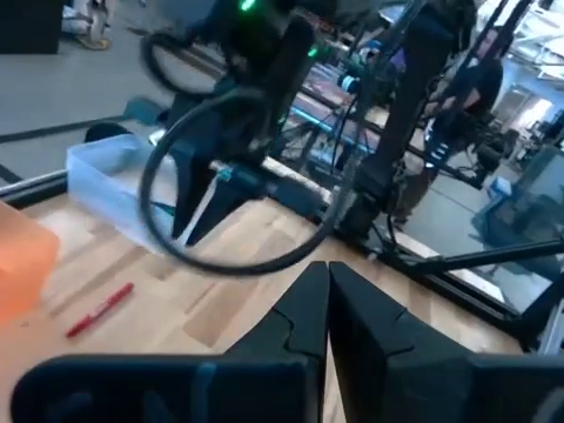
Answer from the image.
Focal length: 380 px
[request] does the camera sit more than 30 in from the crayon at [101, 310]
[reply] Nope
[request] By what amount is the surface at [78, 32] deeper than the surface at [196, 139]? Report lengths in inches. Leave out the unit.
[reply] 133.6
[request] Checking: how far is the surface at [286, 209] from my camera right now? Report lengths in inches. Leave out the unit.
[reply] 28.2
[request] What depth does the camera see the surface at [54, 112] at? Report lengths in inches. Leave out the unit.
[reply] 97.4
